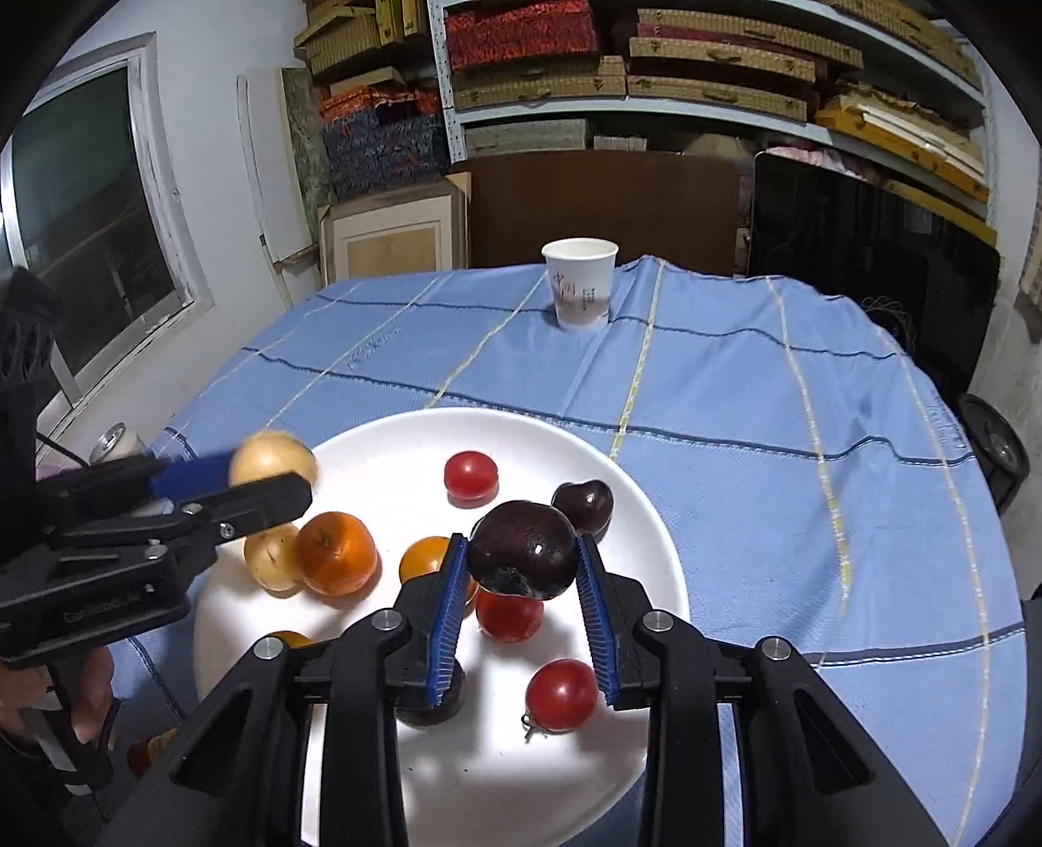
Output the position of the paper cup relative to the camera: x, y, z in cm, axes x right, y up, z backward.
(5.2, 15.2, -35.4)
